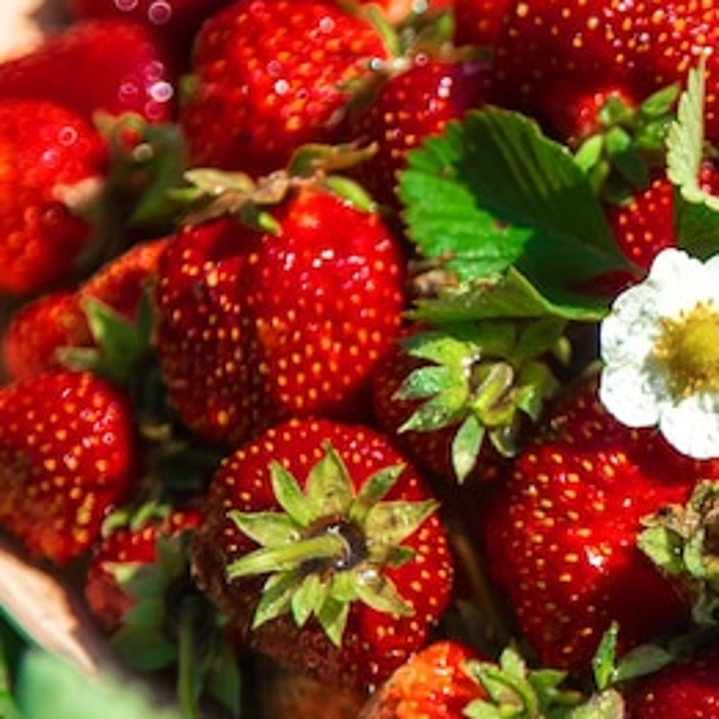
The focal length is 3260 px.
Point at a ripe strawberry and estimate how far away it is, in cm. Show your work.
Pixel: (585, 535)
Endpoints: (571, 670), (596, 392)
Size in the image = sqrt((596 - 571)**2 + (670 - 392)**2) = 279 px
True size ~ 3.4 cm
Depth = focal length * true size / size in the image = 3260 * 3.4 / 279 = 39.7 cm
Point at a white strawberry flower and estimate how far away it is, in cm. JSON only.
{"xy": [695, 351], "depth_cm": 39.1}
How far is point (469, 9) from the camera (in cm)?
44.6
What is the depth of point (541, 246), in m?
0.408
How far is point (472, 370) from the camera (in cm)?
40.1
